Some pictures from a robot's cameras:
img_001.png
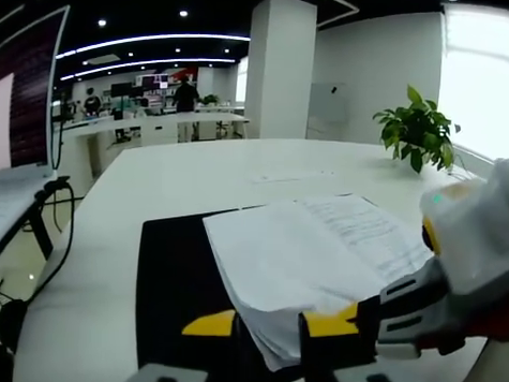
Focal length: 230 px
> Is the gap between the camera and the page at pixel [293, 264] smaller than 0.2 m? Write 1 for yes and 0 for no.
0
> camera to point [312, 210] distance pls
0.414 m.
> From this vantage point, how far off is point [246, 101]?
3.081 m.
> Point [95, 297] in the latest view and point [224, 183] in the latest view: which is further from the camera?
Point [224, 183] in the latest view.
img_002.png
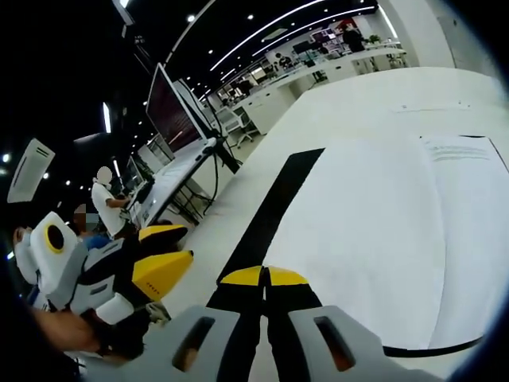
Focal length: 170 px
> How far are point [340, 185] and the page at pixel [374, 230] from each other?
0.094 m.
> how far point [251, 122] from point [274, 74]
2.924 m.
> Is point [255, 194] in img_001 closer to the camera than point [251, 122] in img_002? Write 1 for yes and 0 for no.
1
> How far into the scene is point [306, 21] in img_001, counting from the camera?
2.410 m.
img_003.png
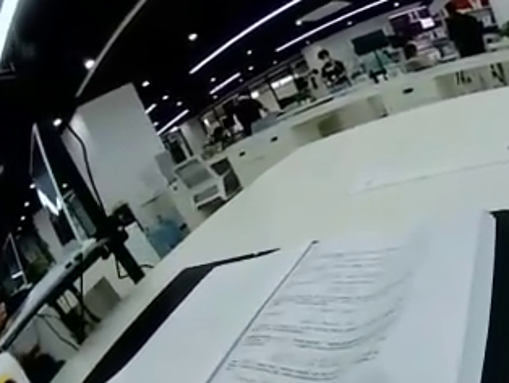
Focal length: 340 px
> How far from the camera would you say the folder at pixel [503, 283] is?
0.161 m.
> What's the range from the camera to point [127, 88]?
4.955 m.
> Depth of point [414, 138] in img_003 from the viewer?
0.590 m.
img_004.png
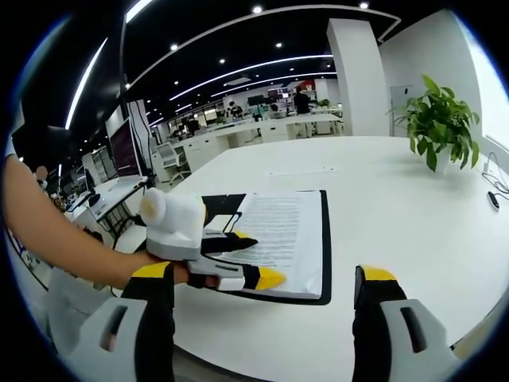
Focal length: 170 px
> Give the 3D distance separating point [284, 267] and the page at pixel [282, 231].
0.089 m.
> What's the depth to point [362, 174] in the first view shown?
0.702 m.
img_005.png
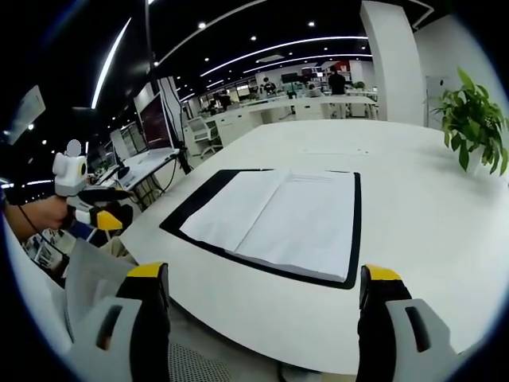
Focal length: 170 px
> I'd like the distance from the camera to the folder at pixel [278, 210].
0.339 m.
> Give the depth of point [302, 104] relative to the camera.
2.086 m.
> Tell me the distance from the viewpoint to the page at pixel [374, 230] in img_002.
0.152 m.
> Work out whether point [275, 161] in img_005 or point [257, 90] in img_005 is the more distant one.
Point [257, 90] in img_005.
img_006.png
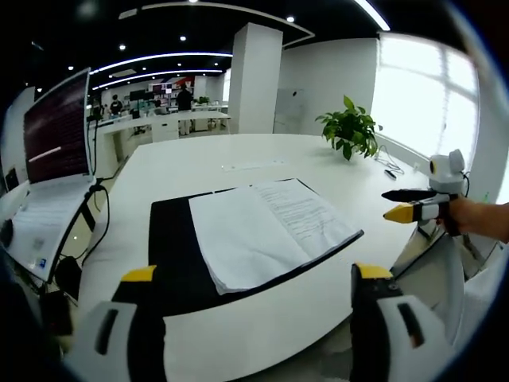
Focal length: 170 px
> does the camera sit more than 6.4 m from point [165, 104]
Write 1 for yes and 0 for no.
0
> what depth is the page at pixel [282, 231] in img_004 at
0.322 m.
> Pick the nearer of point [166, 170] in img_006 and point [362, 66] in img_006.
Point [166, 170] in img_006.
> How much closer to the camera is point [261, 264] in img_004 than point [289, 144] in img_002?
0.173 m.
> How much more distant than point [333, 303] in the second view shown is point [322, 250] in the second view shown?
0.053 m.
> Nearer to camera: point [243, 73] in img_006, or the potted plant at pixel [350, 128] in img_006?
The potted plant at pixel [350, 128] in img_006.
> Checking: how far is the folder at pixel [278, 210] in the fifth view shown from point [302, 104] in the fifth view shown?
2.255 m.
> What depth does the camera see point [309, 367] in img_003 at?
0.180 m.
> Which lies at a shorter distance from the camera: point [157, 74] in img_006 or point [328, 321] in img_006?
Point [328, 321] in img_006.
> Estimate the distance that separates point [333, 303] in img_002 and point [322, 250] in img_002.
0.066 m.
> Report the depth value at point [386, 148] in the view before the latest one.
0.481 m.
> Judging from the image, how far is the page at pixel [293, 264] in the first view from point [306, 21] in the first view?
3.296 m.
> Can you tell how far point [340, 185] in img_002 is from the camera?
0.230 m.
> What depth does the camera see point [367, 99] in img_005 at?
1.906 m.
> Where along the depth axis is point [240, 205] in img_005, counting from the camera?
0.397 m.
